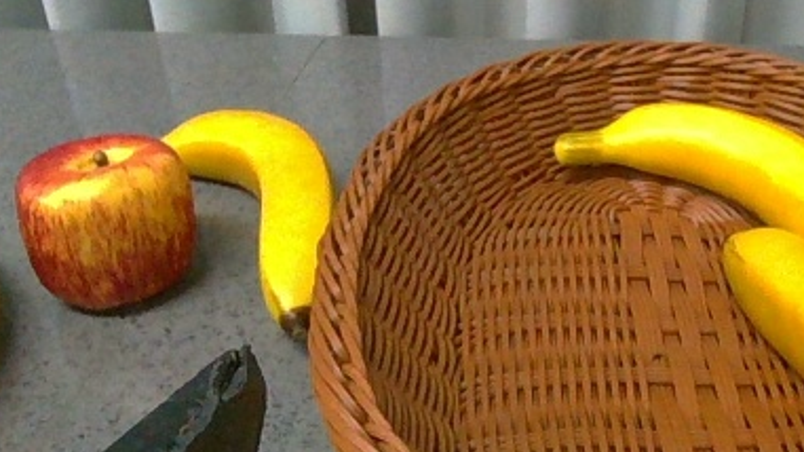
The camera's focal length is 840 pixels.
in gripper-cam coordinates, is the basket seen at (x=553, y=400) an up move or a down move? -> Down from the camera's view.
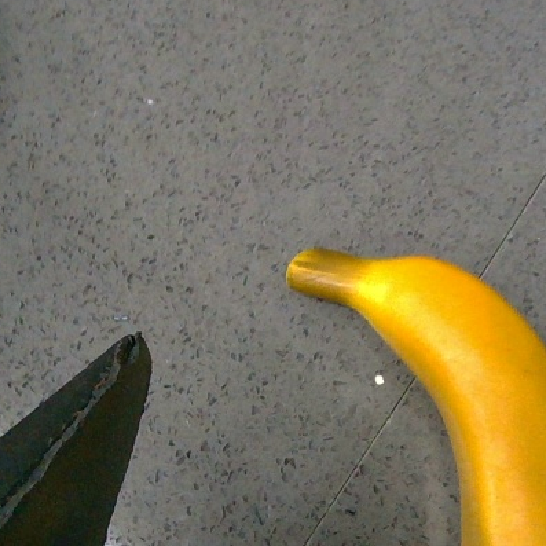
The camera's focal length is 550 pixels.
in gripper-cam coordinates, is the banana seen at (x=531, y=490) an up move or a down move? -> Down from the camera's view.
